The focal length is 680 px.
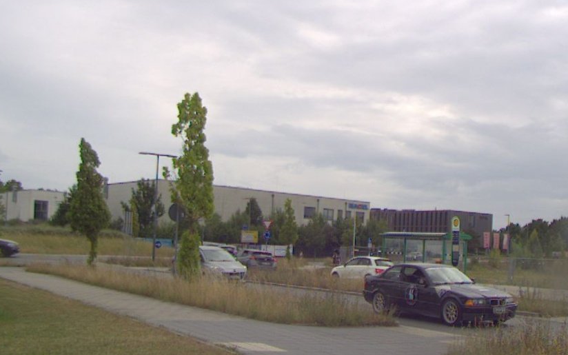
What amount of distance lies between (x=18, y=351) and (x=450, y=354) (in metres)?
5.66

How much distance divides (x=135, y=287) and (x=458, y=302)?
10.3 m

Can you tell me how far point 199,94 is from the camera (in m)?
21.7

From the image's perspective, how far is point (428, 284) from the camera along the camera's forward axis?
1583cm

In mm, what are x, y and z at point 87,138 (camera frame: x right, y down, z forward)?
(-8821, -1655, 31629)

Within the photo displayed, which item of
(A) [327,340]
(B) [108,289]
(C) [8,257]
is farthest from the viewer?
(C) [8,257]

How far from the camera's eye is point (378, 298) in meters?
14.7

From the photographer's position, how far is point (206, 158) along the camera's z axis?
21502 millimetres

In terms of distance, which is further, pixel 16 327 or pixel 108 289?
pixel 108 289

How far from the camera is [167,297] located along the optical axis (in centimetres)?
1769

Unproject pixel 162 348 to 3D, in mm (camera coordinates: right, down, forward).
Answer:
(-1452, 1976, 8119)

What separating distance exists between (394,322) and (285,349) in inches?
212

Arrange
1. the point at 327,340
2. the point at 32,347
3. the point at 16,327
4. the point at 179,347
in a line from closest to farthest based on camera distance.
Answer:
the point at 32,347, the point at 179,347, the point at 16,327, the point at 327,340

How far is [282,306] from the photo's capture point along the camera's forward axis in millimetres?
14271

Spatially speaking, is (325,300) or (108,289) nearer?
(325,300)

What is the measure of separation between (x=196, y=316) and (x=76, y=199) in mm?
18951

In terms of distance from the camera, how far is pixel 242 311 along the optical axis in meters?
14.5

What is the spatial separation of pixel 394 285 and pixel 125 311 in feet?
23.0

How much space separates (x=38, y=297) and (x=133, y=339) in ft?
21.6

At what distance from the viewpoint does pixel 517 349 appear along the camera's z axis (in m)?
8.70

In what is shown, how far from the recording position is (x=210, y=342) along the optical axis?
875cm

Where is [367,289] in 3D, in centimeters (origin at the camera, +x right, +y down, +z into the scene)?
(225, 288, 1783)

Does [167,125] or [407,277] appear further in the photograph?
[167,125]
